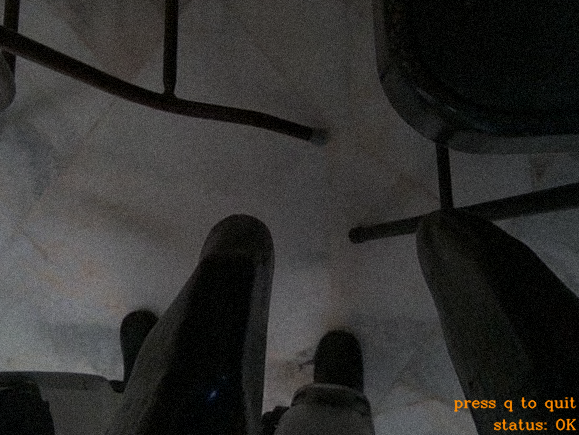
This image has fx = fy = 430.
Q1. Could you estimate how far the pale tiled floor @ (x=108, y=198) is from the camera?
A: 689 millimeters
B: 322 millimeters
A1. A

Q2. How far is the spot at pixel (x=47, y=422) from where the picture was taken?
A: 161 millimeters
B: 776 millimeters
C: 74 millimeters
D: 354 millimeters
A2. D

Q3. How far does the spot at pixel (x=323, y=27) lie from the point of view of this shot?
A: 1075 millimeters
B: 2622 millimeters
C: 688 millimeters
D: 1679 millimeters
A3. C

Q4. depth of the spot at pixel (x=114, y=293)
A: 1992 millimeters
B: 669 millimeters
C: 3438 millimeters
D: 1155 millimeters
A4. B

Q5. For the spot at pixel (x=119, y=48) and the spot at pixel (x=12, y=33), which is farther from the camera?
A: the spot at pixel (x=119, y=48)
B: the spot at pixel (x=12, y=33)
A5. A

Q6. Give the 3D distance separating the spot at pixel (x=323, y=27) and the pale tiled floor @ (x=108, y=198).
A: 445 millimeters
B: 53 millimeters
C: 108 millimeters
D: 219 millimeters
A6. A

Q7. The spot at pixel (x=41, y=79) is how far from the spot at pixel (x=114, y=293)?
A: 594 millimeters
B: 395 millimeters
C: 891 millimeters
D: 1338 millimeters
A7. B

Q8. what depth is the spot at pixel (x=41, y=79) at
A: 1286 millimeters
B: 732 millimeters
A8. B

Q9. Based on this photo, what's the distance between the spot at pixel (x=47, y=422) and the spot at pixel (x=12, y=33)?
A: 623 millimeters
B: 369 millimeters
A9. B

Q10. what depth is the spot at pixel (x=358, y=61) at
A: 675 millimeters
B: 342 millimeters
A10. A

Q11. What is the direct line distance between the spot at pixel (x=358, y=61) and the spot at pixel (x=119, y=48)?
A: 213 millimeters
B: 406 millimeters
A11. B

